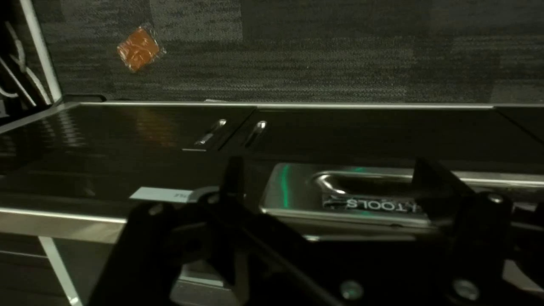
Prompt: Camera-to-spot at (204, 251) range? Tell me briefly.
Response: Around 0.116 meters.

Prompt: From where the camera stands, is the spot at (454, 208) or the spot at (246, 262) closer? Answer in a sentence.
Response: The spot at (246, 262) is in front.

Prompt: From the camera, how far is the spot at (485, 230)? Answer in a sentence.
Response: It's about 0.091 meters away.

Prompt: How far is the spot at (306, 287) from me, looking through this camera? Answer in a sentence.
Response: It's roughly 0.072 meters from the lens.

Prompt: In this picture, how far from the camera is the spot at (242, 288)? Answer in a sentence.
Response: The spot at (242, 288) sits about 0.102 meters away.

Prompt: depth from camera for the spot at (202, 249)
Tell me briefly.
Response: Maybe 0.116 meters.

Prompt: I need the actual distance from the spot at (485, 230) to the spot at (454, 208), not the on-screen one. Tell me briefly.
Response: Around 0.040 meters.

